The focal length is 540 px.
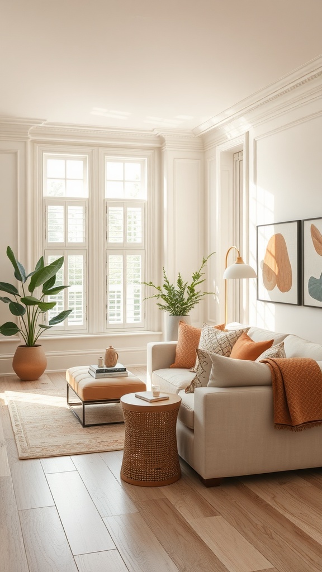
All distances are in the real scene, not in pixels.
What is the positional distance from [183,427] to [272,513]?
87cm

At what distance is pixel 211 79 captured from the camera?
16.1ft

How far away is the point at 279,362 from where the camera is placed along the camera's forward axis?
3.36 meters

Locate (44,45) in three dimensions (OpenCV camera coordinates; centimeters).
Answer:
(-90, -186, 417)

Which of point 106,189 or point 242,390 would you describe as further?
point 106,189

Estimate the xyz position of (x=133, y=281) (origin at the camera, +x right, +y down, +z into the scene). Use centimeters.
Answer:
(-37, -6, 721)

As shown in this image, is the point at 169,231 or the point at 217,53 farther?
the point at 169,231

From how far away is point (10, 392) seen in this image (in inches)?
227

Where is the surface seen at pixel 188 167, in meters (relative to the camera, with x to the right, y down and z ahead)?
(0.36, -1.57, 7.16)

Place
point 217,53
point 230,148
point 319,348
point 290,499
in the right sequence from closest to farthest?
point 290,499
point 319,348
point 217,53
point 230,148

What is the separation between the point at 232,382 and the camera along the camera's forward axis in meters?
3.26

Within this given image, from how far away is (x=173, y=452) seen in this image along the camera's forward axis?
3346mm

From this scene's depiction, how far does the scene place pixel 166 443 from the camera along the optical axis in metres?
3.31

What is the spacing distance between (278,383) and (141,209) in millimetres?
4394

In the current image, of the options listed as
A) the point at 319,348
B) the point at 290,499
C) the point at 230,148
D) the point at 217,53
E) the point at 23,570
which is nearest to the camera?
the point at 23,570

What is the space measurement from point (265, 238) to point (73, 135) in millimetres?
2877

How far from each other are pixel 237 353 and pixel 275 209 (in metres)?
2.05

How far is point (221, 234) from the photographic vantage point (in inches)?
263

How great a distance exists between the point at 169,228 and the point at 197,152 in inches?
43.1

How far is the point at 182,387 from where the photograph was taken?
4.01 m

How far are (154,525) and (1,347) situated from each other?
4327 mm

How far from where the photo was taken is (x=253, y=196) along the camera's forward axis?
581cm

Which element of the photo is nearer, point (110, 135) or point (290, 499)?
point (290, 499)
